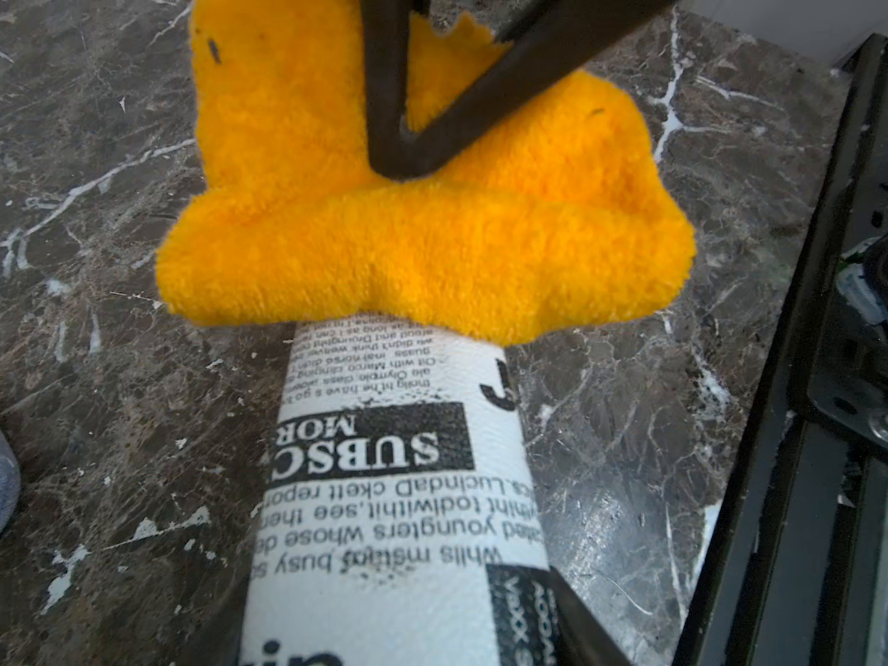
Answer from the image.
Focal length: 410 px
To point straight at the orange fluffy cloth at 420,249, the robot's hand shifts in its camera picture up.
The gap between the jaw tips and the eyeglass case at 389,499 is about 31 millimetres.
Only counting the approach direction, the orange fluffy cloth at 420,249 is forward of the fingertip plane by 35 millimetres.
